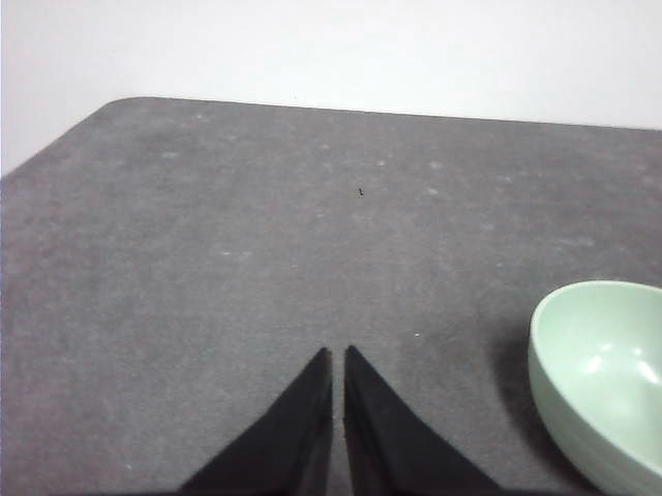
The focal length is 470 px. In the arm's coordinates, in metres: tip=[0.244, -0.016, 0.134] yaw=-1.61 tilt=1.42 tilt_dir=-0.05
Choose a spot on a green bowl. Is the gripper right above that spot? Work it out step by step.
Green bowl: pixel (602, 381)
Going straight down, the gripper lands: below the image
Gap right in the image ≈ 0.158 m
Gap up in the image ≈ 0.105 m
Image right, in the arm's axes = (cos(yaw), sin(yaw)) = (cos(-1.61), sin(-1.61)) = (-0.039, -0.999)
Image up, in the arm's axes = (-sin(yaw), cos(yaw)) = (0.999, -0.039)
Move = gap right · image right + gap up · image up = 0.158 · (-0.039, -0.999) + 0.105 · (0.999, -0.039) = (0.099, -0.162) m
Target = tip + move = (0.244, -0.016) + (0.099, -0.162) = (0.343, -0.178) m
Length of the move = √(0.099² + (-0.162)²) = 0.190 m
Lined up (within 0.02 m)? 0.190 ≥ 0.02, so no
